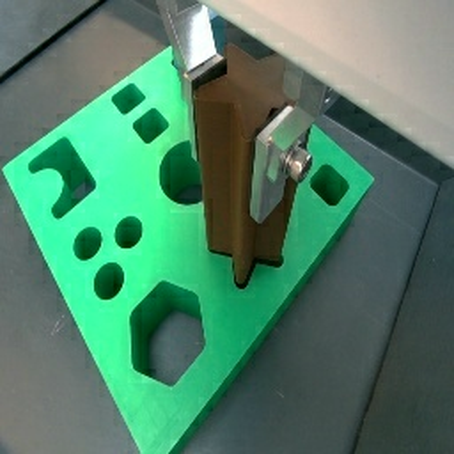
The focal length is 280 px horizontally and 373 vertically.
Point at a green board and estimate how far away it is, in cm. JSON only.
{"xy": [98, 192], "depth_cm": 23.0}
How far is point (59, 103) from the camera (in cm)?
34.4
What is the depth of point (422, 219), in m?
0.273
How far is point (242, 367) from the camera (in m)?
0.214
